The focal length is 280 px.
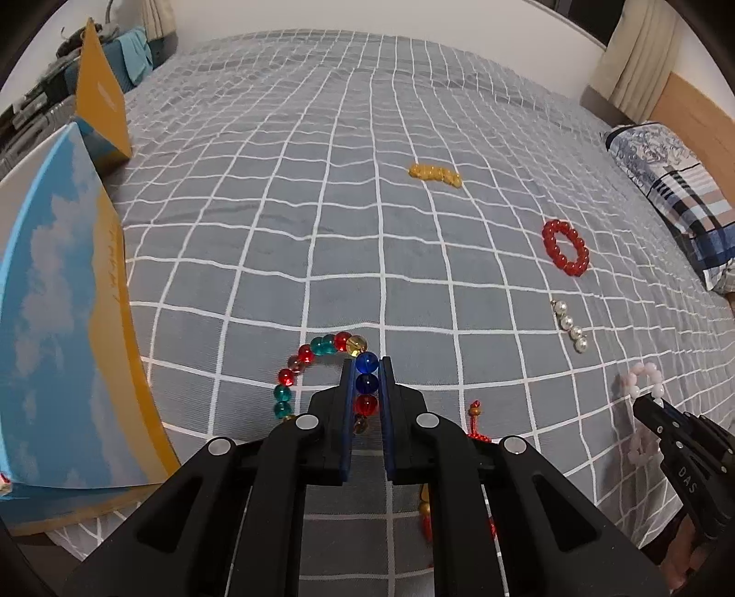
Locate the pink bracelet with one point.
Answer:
(641,381)

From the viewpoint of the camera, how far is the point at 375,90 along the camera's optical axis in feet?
1.48

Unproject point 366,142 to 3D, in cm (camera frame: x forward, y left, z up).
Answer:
(29.7, -0.1, 18.9)

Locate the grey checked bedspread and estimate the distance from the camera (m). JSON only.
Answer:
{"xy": [322, 221], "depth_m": 0.212}

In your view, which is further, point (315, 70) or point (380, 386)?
point (315, 70)

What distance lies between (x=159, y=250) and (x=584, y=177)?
678 millimetres

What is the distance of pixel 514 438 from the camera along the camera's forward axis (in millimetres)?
63

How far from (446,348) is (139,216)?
0.923ft

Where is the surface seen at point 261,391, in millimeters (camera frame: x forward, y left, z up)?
(145, 58, -50)

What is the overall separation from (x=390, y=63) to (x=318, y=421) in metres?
0.86

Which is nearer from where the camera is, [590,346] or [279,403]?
[279,403]

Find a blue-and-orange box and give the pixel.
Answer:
[60, 322]

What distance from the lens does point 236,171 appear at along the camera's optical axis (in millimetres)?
234

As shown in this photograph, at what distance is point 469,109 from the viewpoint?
1.567 feet

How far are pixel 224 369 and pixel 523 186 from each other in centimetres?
37.2

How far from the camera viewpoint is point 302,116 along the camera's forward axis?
33.0 centimetres

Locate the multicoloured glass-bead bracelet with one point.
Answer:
(322,347)

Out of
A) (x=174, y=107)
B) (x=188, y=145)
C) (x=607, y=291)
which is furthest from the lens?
(x=174, y=107)

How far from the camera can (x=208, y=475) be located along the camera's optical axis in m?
0.05

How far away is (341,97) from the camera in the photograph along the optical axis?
40.4cm

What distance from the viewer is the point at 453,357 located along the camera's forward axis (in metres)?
0.17
